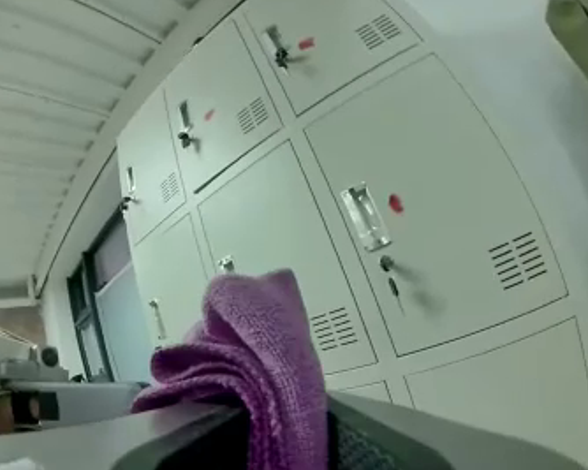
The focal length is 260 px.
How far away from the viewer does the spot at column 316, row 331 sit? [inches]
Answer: about 17 in
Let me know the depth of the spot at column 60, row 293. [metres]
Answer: about 3.15 m
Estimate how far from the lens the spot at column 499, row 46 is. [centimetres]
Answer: about 32 cm
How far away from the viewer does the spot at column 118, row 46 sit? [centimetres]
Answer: about 140 cm
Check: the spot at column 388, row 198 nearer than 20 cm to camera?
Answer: nope
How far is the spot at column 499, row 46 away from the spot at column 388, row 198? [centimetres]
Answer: about 32 cm
